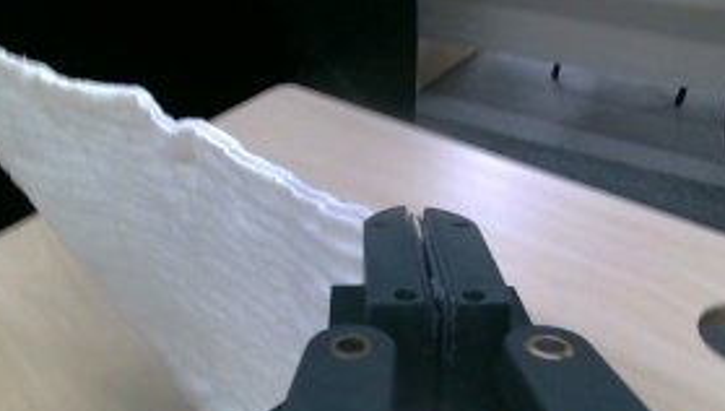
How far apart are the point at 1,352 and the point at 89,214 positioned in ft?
0.825

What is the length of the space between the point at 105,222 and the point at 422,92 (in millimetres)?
1816

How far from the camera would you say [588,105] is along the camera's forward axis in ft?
5.763

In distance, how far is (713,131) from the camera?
5.112ft

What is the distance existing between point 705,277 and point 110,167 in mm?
363

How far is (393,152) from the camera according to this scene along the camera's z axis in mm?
541

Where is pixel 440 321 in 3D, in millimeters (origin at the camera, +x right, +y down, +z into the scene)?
(11, 17, 81)

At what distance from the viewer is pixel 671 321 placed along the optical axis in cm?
34.5

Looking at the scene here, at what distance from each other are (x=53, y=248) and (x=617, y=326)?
1.492ft

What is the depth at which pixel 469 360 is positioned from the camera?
0.257 feet

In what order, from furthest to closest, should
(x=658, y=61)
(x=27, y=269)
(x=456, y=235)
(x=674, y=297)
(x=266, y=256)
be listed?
(x=658, y=61)
(x=27, y=269)
(x=674, y=297)
(x=266, y=256)
(x=456, y=235)

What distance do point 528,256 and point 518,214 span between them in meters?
0.047

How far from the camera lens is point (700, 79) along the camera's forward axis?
1285 millimetres

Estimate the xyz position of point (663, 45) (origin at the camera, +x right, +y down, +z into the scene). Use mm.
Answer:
(691, -366, 1293)

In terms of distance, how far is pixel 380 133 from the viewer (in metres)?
0.570

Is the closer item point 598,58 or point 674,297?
point 674,297

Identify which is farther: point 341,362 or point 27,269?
point 27,269

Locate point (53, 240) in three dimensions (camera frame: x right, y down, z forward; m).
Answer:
(-0.275, 0.031, 0.502)

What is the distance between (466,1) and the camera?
1.540 m

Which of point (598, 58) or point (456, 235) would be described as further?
point (598, 58)

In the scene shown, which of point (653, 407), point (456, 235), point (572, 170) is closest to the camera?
point (456, 235)

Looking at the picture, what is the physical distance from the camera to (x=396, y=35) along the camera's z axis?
4.400 ft

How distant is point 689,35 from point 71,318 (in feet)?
4.366
